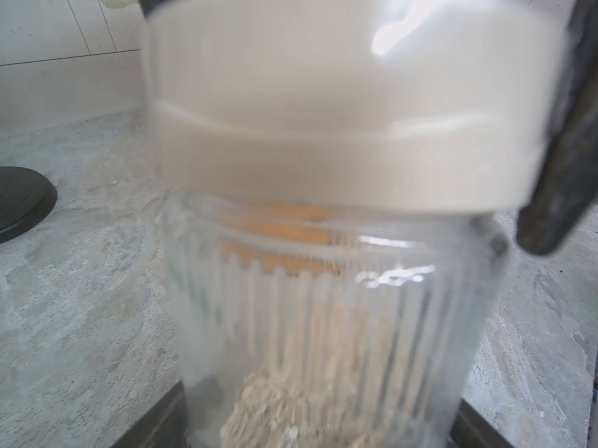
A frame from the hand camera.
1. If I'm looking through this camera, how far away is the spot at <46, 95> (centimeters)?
Approximately 40.5 centimeters.
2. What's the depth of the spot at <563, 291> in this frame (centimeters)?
Approximately 28.7 centimeters.
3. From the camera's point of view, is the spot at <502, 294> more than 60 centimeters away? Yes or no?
No.
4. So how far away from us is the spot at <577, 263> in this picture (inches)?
Approximately 12.6 inches.
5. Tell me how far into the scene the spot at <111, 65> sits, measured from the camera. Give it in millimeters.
Approximately 439 millimeters.
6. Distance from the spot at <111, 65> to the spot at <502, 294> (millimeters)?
Approximately 639 millimeters.
